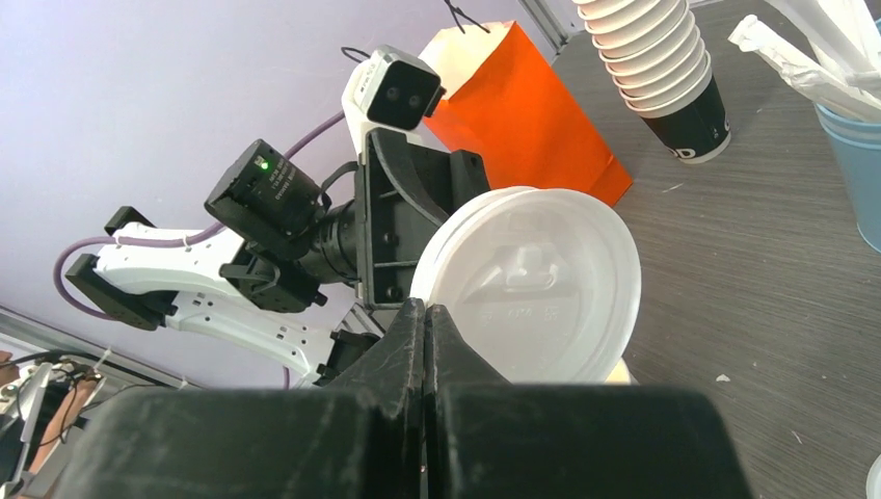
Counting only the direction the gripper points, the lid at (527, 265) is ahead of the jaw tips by 21 millimetres.
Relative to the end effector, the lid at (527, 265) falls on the right.
